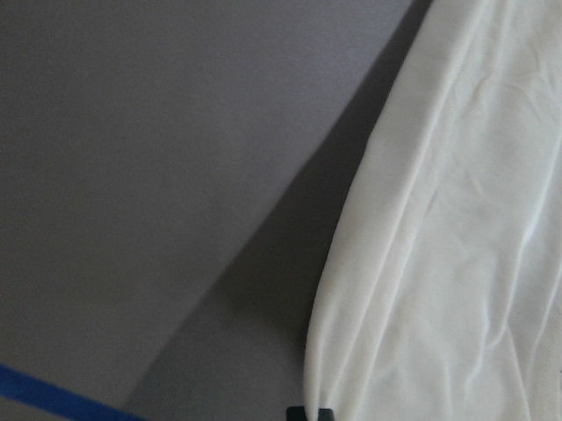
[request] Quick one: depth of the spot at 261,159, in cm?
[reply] Approximately 19.6 centimeters
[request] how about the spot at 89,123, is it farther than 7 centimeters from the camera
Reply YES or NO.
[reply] YES
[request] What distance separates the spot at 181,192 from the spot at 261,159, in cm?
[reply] Approximately 4.1 centimeters
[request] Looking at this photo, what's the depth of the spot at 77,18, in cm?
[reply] Approximately 15.0 centimeters
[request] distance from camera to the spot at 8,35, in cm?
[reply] Approximately 14.1 centimeters
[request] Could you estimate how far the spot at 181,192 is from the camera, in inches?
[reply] Approximately 7.1 inches
